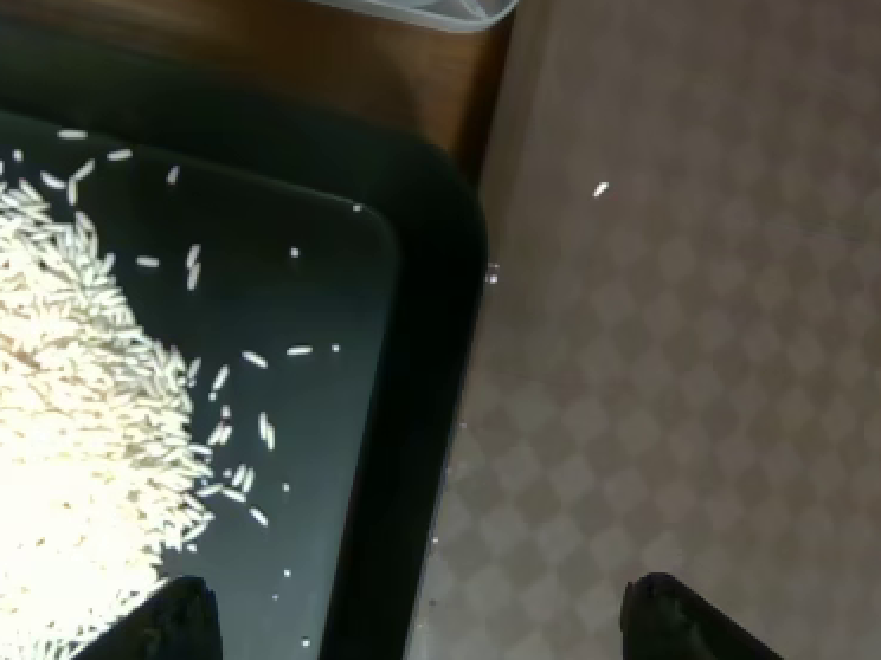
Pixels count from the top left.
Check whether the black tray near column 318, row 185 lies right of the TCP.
no
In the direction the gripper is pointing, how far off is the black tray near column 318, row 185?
13 centimetres along the approach axis.
